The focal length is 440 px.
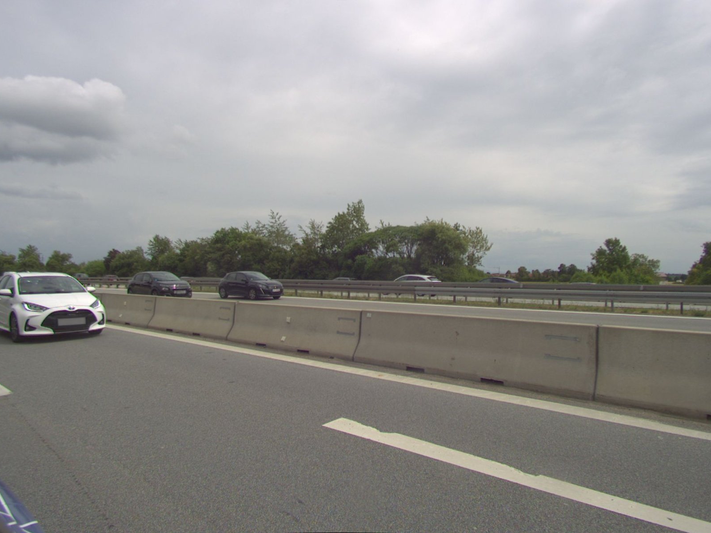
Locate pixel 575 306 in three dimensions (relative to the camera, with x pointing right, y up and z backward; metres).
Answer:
(8.42, -1.47, -17.22)

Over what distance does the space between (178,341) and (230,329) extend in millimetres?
1120

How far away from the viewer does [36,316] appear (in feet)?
34.3

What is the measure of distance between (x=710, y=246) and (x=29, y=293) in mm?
71915

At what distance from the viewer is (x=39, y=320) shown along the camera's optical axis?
1054cm

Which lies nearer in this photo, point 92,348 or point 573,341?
point 573,341

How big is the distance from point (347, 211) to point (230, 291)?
4129cm

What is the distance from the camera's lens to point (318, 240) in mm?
72560

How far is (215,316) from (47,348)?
3.23 m

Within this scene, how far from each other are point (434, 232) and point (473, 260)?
12049 millimetres

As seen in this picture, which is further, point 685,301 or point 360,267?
point 360,267

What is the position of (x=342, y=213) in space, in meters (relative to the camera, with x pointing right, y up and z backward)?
(-1.90, 7.49, -64.80)

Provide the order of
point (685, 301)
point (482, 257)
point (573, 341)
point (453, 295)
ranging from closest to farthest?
1. point (573, 341)
2. point (685, 301)
3. point (453, 295)
4. point (482, 257)

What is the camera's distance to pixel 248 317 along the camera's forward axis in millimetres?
9152

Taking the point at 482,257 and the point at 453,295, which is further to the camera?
the point at 482,257

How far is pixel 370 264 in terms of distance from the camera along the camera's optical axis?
174ft

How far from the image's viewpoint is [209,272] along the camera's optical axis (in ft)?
252

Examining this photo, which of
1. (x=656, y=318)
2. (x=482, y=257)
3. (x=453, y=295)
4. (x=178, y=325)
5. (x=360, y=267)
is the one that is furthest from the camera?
(x=482, y=257)

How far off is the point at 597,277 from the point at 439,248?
1521 inches

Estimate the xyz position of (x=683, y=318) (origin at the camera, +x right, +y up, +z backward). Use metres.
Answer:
(9.59, -1.47, -13.23)

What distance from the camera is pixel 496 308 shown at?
17162 millimetres

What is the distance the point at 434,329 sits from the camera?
21.2 feet

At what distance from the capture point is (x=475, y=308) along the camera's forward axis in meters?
17.6
